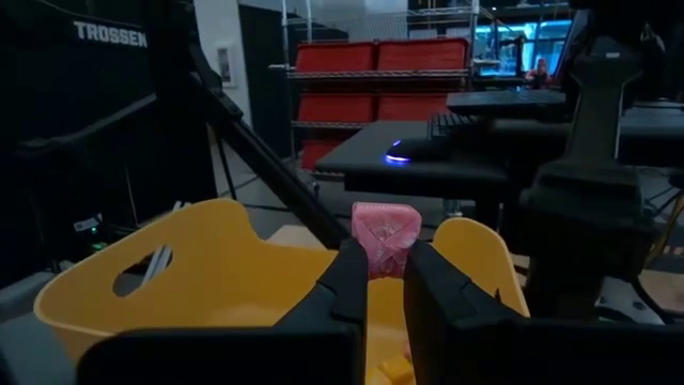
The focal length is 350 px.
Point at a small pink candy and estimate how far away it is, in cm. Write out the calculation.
Pixel: (386, 224)
Edges: (383, 276), (387, 204)
Span in pixels = √((387 − 383)² + (276 − 204)²) = 72 px
True span ≈ 2.1 cm
Depth = focal length × true span / span in pixels = 350 × 2.1 / 72 = 10.2 cm
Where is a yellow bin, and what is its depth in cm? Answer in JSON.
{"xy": [233, 281], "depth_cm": 34.5}
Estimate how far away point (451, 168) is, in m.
0.614
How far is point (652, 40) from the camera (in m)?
0.343
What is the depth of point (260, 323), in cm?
33.2
